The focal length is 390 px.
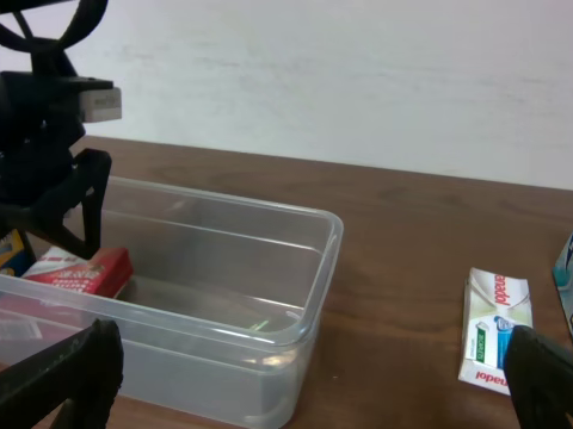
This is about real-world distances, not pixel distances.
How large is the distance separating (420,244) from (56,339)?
1.139ft

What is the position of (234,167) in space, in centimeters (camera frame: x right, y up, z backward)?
(-7.8, 7.2, -59.8)

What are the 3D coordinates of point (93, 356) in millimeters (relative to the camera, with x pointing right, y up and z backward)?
(-42, -31, -87)

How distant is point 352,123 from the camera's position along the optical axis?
0.585 metres

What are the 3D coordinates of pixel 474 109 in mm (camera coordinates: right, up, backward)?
(267, 150, -530)

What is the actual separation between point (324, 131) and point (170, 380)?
44.8 cm

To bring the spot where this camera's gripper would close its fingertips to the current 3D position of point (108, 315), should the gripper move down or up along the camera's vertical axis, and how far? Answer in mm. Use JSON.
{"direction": "down", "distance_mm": 21}

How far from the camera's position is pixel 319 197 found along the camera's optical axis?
52.3 cm

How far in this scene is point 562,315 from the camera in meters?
0.335

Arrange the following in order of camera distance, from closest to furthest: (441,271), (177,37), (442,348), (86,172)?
(86,172), (442,348), (441,271), (177,37)

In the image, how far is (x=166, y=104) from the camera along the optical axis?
0.646 meters

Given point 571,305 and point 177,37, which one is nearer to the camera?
point 571,305

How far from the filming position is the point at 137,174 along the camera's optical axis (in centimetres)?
56.9

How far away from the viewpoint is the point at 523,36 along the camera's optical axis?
1.549 ft

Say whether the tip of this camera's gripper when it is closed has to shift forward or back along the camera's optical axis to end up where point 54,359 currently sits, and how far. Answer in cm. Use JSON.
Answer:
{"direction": "back", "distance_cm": 1.9}

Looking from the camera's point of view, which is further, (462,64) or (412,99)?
(412,99)

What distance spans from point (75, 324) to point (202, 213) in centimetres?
12.4

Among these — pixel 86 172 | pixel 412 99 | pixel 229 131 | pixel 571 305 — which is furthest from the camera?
pixel 229 131

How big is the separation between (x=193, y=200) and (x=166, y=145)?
38.5 centimetres

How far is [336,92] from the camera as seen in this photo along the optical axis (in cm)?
56.7

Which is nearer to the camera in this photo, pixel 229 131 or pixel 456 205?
pixel 456 205

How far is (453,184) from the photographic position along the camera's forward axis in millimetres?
565

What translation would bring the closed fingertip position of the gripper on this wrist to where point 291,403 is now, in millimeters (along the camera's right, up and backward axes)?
(-3, -83, -145)

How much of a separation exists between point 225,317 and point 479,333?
0.203m

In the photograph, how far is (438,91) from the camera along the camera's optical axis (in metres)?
0.530

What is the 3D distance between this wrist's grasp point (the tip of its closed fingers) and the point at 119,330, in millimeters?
165

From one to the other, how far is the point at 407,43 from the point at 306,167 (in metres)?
0.227
